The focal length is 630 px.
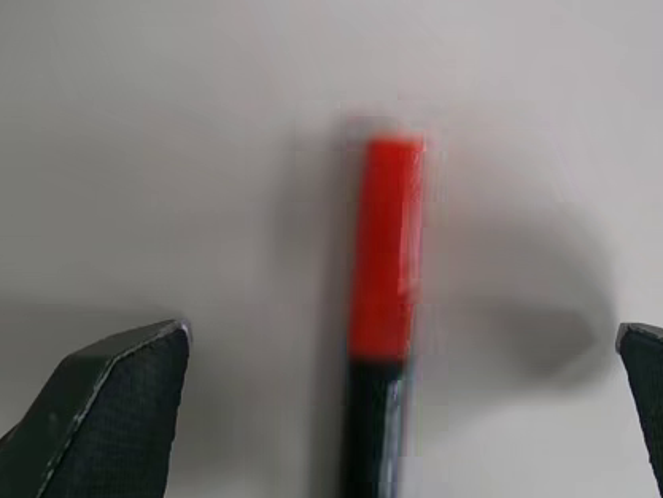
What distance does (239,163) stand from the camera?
0.321 feet

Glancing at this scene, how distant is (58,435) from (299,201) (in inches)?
1.94

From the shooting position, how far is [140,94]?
3.77 inches

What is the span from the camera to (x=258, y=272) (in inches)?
3.87

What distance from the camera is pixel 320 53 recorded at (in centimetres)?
9.6

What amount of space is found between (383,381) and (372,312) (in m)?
0.011

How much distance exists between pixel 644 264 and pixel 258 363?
65 millimetres

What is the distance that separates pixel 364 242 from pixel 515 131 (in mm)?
30

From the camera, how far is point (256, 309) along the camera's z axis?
0.324ft

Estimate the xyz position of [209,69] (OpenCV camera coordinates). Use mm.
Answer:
(-18, -27, 95)

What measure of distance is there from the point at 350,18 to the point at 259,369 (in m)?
0.056

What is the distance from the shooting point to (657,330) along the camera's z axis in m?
0.088

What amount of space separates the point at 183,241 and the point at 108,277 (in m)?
0.013

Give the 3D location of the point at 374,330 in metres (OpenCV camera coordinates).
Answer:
(0.007, 0.012, 0.094)

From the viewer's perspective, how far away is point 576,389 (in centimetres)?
9.9

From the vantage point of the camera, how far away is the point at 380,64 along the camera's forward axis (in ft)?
0.316

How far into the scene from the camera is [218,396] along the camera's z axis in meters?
0.101

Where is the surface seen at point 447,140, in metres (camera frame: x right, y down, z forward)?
(0.018, -0.017, 0.097)
